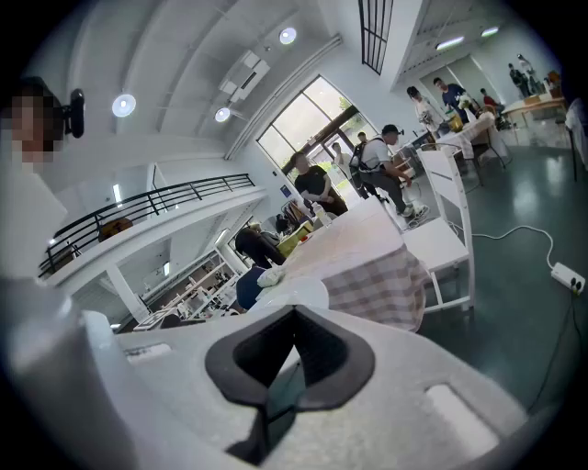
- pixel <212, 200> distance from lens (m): 3.51
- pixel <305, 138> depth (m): 4.27
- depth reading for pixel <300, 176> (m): 1.76
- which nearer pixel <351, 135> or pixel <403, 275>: pixel <403, 275>
